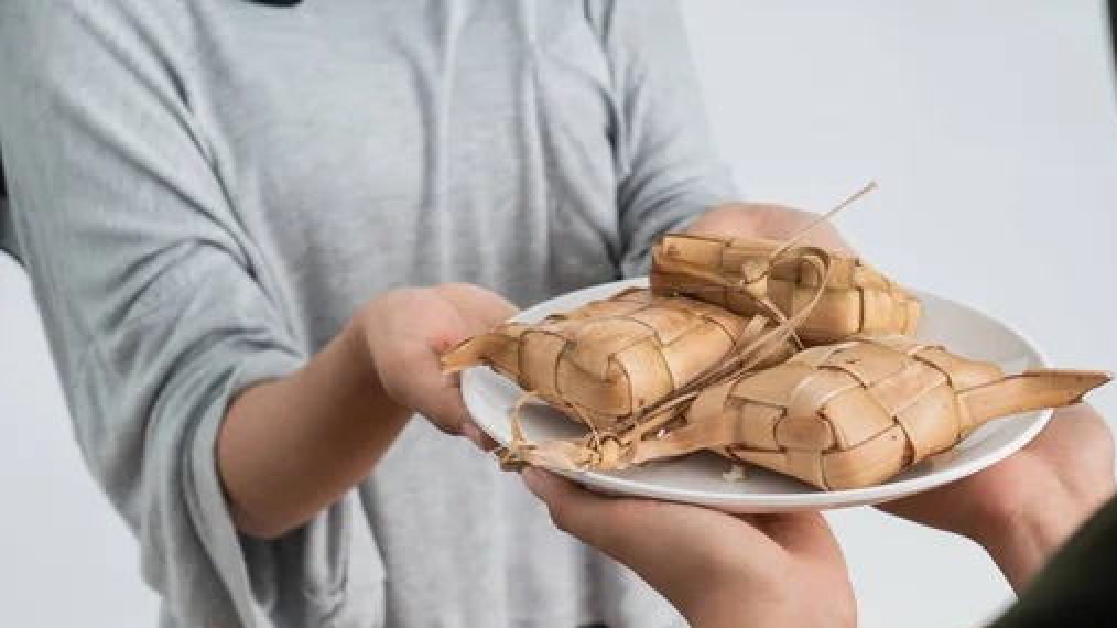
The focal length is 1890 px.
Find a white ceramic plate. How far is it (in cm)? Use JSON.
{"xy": [761, 481], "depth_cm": 75.8}
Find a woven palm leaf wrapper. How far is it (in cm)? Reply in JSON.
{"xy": [840, 410], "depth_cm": 73.6}
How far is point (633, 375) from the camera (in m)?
0.78
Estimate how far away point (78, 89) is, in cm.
94.2
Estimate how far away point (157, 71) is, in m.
0.97
